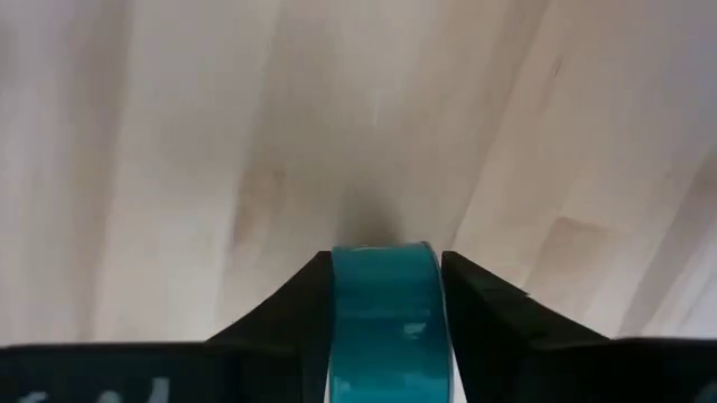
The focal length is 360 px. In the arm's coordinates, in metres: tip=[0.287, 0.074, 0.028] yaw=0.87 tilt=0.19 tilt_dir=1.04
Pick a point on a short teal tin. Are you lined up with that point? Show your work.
Short teal tin: at (380, 302)
Spot straight below the gripper: (391, 265)
Gap right in the image ≈ -0.008 m
Gap up in the image ≈ 0.000 m
Image right, in the arm's axes = (cos(yaw), sin(yaw)) = (cos(0.87), sin(0.87)) = (0.645, 0.764)
Image up, in the arm's axes = (-sin(yaw), cos(yaw)) = (-0.764, 0.645)
Move = gap right * image right + gap up * image up = -0.008 * (0.645, 0.764) + 0.000 * (-0.764, 0.645) = (-0.005, -0.006) m
Goal = tip + move = (0.287, 0.074) + (-0.005, -0.006) = (0.282, 0.068) m
Length of the move = sqrt((-0.005)^2 + (-0.006)^2) = 0.008 m
Lined up (within 0.02 m)? 0.008 < 0.02, so yes
